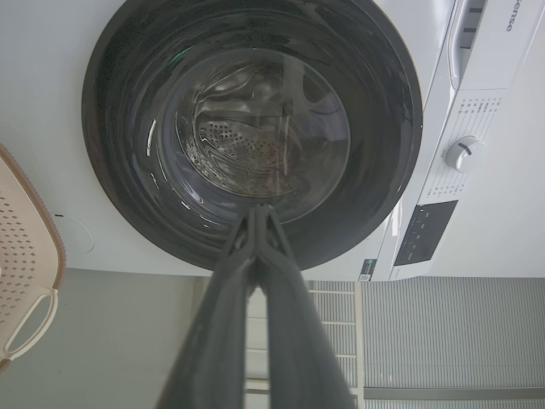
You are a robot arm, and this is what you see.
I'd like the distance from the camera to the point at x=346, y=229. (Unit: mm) about 492 millimetres
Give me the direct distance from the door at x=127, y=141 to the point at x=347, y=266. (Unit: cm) about 47.5 centimetres
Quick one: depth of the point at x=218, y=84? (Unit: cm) about 44.0 centimetres
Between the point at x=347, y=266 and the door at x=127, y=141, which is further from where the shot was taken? the point at x=347, y=266
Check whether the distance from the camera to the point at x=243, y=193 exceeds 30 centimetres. yes
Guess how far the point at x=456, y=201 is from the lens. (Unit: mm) about 523 millimetres
